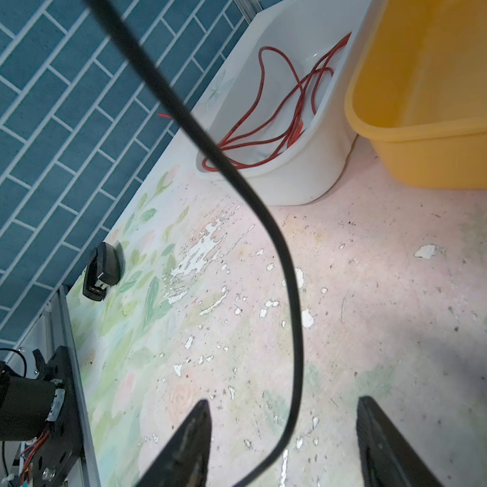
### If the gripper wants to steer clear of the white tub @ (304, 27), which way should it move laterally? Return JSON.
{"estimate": "left"}

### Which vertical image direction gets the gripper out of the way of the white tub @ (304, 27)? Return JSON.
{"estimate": "down"}

